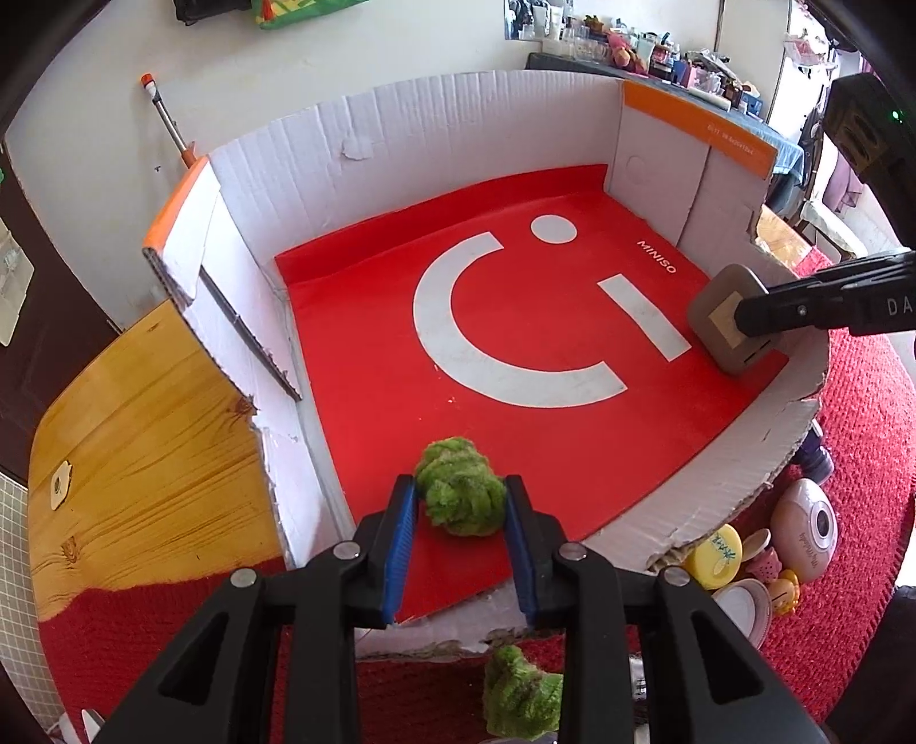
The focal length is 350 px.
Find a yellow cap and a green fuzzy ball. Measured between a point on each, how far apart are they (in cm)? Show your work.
Yellow cap: at (714, 564), depth ≈ 10.3 cm
Green fuzzy ball: at (465, 497), depth ≈ 10.8 cm
Gap in the image plane ≈ 10.8 cm
Depth gap = 10.8 − 10.3 = 0.5 cm
Distance = √(gap in the image plane² + depth gap²) = √(10.8² + 0.5²) = 10.8 cm
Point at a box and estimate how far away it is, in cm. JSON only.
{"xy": [322, 169], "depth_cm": 15.2}
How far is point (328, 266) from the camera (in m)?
0.197
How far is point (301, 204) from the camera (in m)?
0.162
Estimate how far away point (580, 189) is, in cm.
23.0
